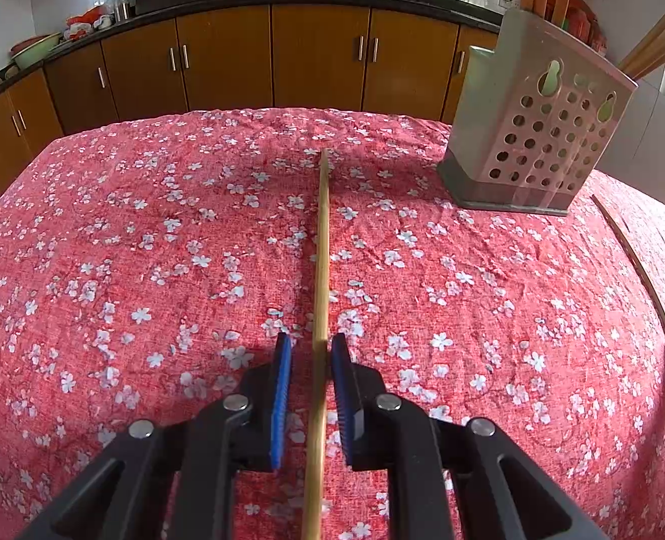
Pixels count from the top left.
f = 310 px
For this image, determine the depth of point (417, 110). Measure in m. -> 1.240m.
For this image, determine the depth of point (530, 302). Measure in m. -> 0.156m.
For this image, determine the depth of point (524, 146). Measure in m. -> 0.166m.
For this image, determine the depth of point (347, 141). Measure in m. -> 0.247m.
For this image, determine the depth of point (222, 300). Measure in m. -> 0.142m.
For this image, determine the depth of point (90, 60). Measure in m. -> 0.806m.
